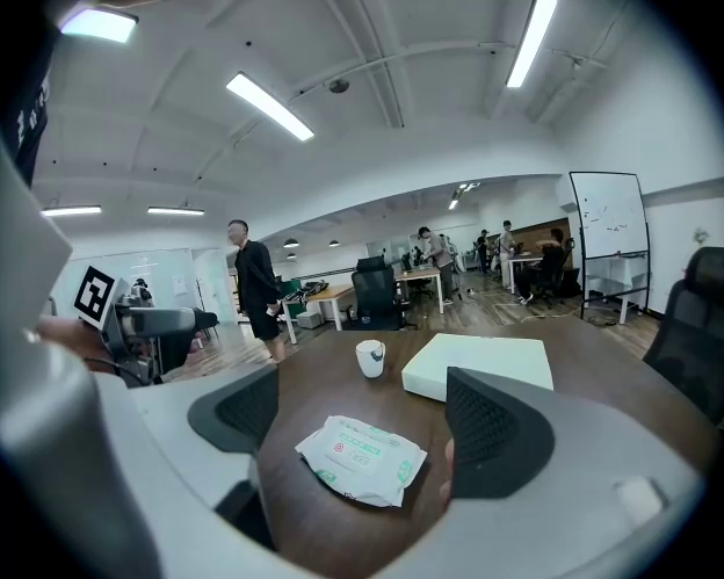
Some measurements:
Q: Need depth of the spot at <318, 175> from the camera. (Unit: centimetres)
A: 308.7 cm
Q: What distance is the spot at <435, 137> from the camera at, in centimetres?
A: 226.7 cm
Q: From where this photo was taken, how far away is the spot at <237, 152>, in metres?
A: 2.360 m
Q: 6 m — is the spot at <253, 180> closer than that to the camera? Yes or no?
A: yes
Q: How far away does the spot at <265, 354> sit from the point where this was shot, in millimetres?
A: 2450 mm
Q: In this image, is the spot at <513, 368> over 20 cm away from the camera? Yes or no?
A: yes
